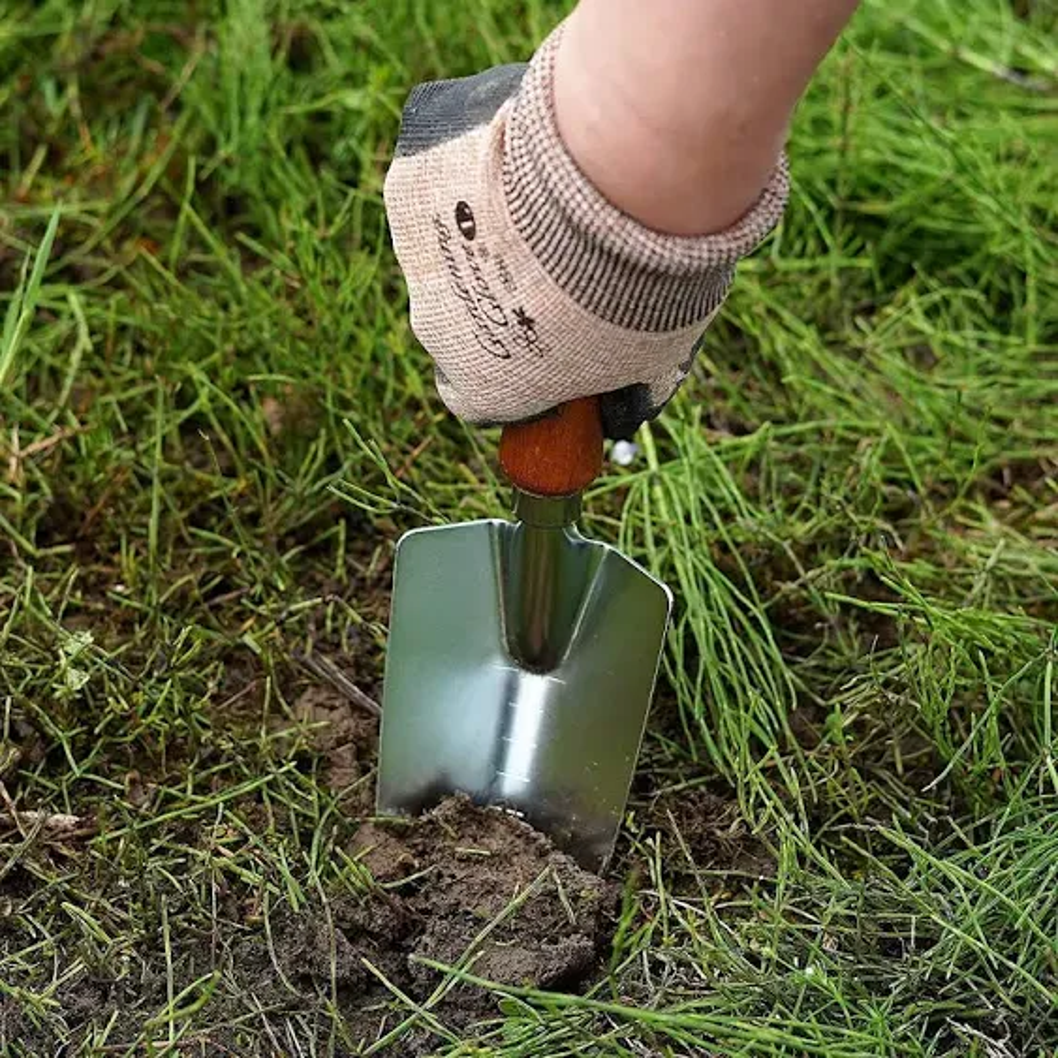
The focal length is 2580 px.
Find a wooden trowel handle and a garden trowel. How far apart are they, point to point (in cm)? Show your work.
Wooden trowel handle: at (555, 450), depth: about 82.1 cm
Garden trowel: at (525, 654), depth: about 89.5 cm
Offset in the image plane: about 7.0 cm
Depth offset = 89.5 - 82.1 = 7.4 cm
Total distance = sqrt(offset in the image plane^2 + depth offset^2) = sqrt(7.0^2 + 7.4^2) = 10.2 cm
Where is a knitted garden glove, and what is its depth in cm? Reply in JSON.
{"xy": [544, 258], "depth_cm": 73.7}
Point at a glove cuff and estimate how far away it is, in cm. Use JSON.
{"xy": [607, 233], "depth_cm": 71.9}
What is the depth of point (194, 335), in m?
1.042
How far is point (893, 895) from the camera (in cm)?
84.0
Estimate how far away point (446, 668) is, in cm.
89.5
